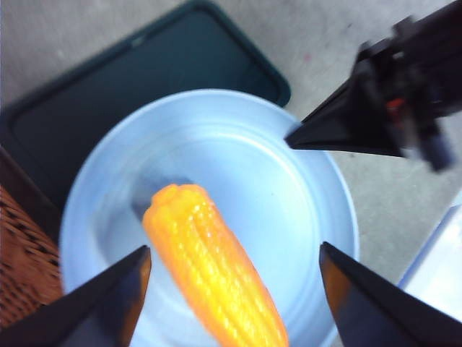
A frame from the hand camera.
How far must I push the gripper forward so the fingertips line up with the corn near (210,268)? About 69 millimetres, forward only.
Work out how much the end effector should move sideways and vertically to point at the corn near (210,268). Shift 17 millimetres to the left and 58 millimetres down.
